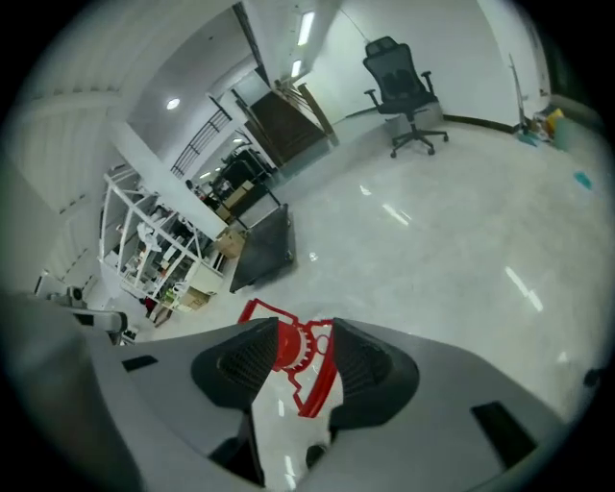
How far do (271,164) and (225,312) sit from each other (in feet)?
10.353

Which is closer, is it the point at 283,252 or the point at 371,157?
the point at 283,252

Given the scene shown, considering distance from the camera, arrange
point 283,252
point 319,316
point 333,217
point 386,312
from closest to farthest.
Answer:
1. point 386,312
2. point 319,316
3. point 283,252
4. point 333,217

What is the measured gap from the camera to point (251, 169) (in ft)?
4.111

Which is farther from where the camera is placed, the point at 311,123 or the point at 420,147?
the point at 311,123

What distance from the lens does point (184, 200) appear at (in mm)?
1571

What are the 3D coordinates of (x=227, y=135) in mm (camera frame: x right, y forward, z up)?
(-3520, 5149, 5223)

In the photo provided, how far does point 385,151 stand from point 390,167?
49.8cm

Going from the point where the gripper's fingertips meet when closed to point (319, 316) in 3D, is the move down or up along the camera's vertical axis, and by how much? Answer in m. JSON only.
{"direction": "down", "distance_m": 0.293}

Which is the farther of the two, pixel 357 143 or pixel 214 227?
pixel 214 227

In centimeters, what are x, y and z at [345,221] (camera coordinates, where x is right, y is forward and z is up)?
(30.6, 106.1, 21.2)

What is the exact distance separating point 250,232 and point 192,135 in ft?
24.991

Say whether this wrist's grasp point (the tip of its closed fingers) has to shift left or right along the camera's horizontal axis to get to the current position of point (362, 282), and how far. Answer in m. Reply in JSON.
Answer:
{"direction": "right", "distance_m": 0.298}

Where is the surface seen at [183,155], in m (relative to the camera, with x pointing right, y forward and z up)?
(-6.060, 5.222, 4.717)

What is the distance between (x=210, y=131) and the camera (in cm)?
489.2

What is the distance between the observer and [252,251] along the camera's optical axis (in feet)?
4.196

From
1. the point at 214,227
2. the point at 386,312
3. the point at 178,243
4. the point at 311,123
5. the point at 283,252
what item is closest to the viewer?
the point at 386,312

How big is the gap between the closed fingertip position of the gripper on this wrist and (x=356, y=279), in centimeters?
68.5

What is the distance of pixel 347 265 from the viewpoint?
81.2 cm

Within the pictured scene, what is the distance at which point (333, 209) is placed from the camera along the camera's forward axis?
1249 mm

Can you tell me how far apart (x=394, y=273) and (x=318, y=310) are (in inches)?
16.76

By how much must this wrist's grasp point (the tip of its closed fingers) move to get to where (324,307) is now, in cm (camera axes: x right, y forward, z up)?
(10.9, 62.1, -25.2)

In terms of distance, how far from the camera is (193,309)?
181.2 centimetres

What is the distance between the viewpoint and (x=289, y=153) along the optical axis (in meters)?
3.150

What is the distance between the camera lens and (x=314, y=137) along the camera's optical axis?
2912mm

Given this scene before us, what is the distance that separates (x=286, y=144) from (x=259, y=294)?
12.224ft

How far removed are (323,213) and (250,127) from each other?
292.8cm
